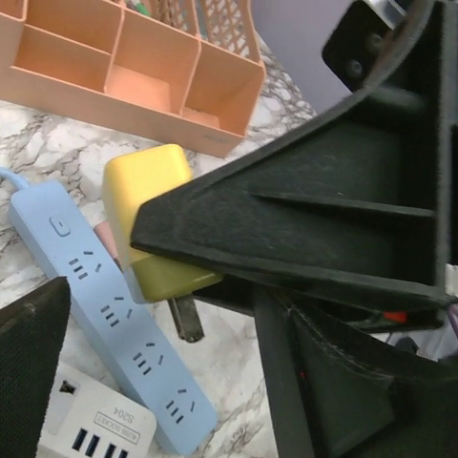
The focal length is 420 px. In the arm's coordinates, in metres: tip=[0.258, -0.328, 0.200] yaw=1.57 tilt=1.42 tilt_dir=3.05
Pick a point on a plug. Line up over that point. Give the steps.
Plug: at (148, 196)
Spot straight below the gripper: (160, 285)
Error right in the image ≈ -0.021 m
Error up in the image ≈ 0.011 m
Image right, in the arm's axes = (cos(yaw), sin(yaw)) = (cos(1.57), sin(1.57)) = (0.001, 1.000)
Image up, in the arm's axes = (-sin(yaw), cos(yaw)) = (-1.000, 0.001)
Move = error right * image right + error up * image up = -0.021 * (0.001, 1.000) + 0.011 * (-1.000, 0.001) = (-0.011, -0.021) m
New position = tip + move = (0.258, -0.328) + (-0.011, -0.021) = (0.247, -0.349) m
Length of the move = sqrt((-0.011)^2 + (-0.021)^2) = 0.024 m
Lined up already (within 0.02 m)? 0.024 >= 0.02, so no
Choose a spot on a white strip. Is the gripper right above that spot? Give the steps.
White strip: at (93, 430)
Spot straight below the gripper: (160, 285)
Error right in the image ≈ 0.034 m (as if seen from straight overhead; perspective puts the point's pixel left of the landing spot)
Error up in the image ≈ -0.037 m
Image right, in the arm's axes = (cos(yaw), sin(yaw)) = (cos(1.57), sin(1.57)) = (0.001, 1.000)
Image up, in the arm's axes = (-sin(yaw), cos(yaw)) = (-1.000, 0.001)
Move = error right * image right + error up * image up = 0.034 * (0.001, 1.000) + (-0.037) * (-1.000, 0.001) = (0.037, 0.034) m
New position = tip + move = (0.258, -0.328) + (0.037, 0.034) = (0.295, -0.294) m
Length of the move = sqrt(0.037^2 + 0.034^2) = 0.050 m
Lined up (within 0.02 m)? 0.050 >= 0.02, so no
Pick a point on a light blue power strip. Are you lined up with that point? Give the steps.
Light blue power strip: at (107, 310)
Spot straight below the gripper: (160, 285)
Error right in the image ≈ 0.036 m (as if seen from straight overhead; perspective puts the point's pixel left of the landing spot)
Error up in the image ≈ 0.044 m (as if seen from straight overhead; perspective puts the point's pixel below the landing spot)
Image right, in the arm's axes = (cos(yaw), sin(yaw)) = (cos(1.57), sin(1.57)) = (0.001, 1.000)
Image up, in the arm's axes = (-sin(yaw), cos(yaw)) = (-1.000, 0.001)
Move = error right * image right + error up * image up = 0.036 * (0.001, 1.000) + 0.044 * (-1.000, 0.001) = (-0.044, 0.036) m
New position = tip + move = (0.258, -0.328) + (-0.044, 0.036) = (0.214, -0.292) m
Length of the move = sqrt((-0.044)^2 + 0.036^2) = 0.057 m
Lined up (within 0.02 m)? 0.057 >= 0.02, so no
